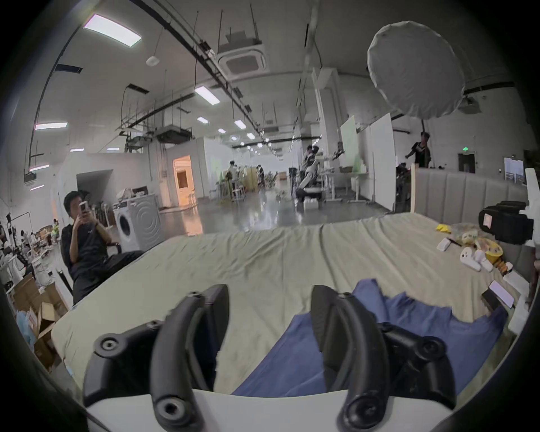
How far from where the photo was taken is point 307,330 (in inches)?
12.30

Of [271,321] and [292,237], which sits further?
[292,237]

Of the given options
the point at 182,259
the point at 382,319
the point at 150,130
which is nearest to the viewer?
the point at 382,319

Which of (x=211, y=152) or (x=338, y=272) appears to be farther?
(x=211, y=152)

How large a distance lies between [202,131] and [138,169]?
11.769 feet

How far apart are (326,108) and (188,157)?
633.5 centimetres

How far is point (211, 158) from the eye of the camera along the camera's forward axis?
678.8 centimetres

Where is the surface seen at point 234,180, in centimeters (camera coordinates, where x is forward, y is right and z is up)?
(610.2, -141.3, 140.7)

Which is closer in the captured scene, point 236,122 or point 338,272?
point 338,272

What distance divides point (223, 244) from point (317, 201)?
2888mm

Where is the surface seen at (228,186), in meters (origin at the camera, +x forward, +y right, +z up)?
(6.141, -1.658, 1.206)

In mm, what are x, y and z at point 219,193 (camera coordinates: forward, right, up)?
(6688, -2192, 1003)

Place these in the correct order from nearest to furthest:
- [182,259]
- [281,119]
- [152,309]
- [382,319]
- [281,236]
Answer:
1. [382,319]
2. [152,309]
3. [182,259]
4. [281,236]
5. [281,119]

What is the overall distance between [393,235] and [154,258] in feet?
4.429

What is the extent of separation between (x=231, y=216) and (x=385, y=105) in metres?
8.376

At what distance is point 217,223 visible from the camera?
11.574 ft

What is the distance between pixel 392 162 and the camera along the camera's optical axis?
7.024 ft

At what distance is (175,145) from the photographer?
250.18 inches

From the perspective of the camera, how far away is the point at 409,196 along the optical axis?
107.45 inches

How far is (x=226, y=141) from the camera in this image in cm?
740.3

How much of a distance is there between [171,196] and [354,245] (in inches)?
314.19

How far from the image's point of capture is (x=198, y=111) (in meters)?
5.812

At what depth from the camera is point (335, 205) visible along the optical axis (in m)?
3.581
